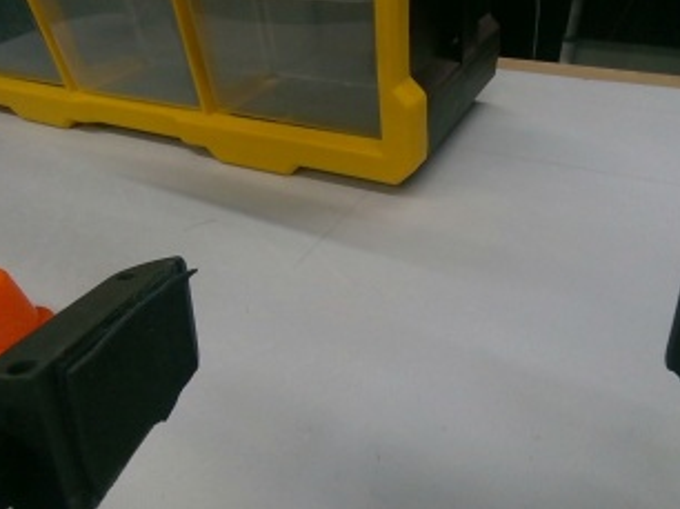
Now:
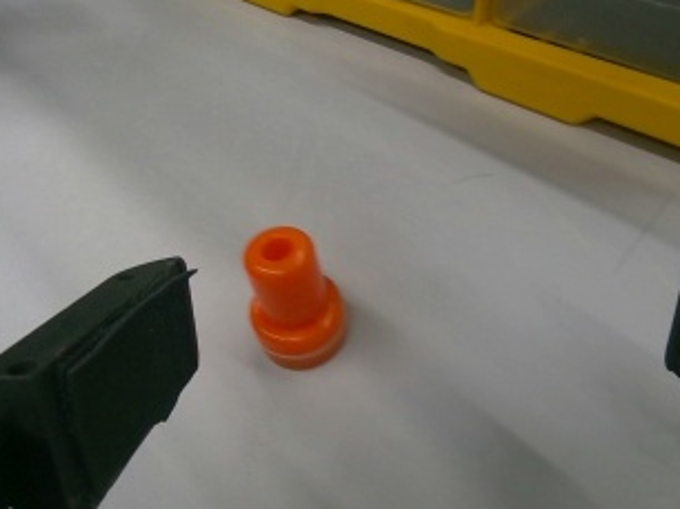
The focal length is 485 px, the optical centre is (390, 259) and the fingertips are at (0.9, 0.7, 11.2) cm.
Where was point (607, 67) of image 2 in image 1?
[296, 130]
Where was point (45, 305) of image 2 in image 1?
out of view
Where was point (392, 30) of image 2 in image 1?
[148, 126]
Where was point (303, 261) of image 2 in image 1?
out of view
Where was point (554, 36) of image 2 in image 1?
[267, 115]
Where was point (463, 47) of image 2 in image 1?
[198, 131]
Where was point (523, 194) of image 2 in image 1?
[238, 229]
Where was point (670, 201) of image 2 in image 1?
[346, 214]
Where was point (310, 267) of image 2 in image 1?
[7, 292]
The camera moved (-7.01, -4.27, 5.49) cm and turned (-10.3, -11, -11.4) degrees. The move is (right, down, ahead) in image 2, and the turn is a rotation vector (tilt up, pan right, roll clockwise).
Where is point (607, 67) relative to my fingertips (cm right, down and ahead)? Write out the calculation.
Same point in image 1: (296, 130)
Lens distortion: small
Corrected for the turn = (296, 130) rotated by (10.3, 11, 11.4) degrees = (424, 26)
Disparity in x = 424 - 607 = -183 px
Pixels from centre = 424 - 390 = 34 px
Depth = (focal length * move right - pixels from centre * move ahead) / disparity = (485 * (-7.01) - 34 * 5.49) / (-183) = (-3399.85 - 186.66) / (-183) = -3586.51 / (-183) = 19.6 cm
Right of the camera = (x - centre x) * depth / focal length = (607 - 390) * 19.6 / 485 = 8.8 cm
Down from the camera = (y - centre y) * depth / focal length = (67 - 259) * 19.6 / 485 = -7.8 cm
From the fingertips = (right, down, depth) - fingertips = (8.8, -7.8, 19.6) - (0.9, 0.7, 11.2) = (7.9, -8.5, 8.4) cm
Between the fingers? no
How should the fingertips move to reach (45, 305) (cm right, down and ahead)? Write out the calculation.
Same point in image 1: out of view, so can't triangulate
Depth: about 15.2 cm
Right of the camera = (x - centre x) * depth / focal length = (45 - 390) * 15.2 / 485 = -10.8 cm
Down from the camera = (y - centre y) * depth / focal length = (305 - 259) * 15.2 / 485 = 1.4 cm
From the fingertips = (right, down, depth) - fingertips = (-10.8, 1.4, 15.2) - (0.9, 0.7, 11.2) = (-11.7, 0.7, 4.0) cm
Between the fingers? no
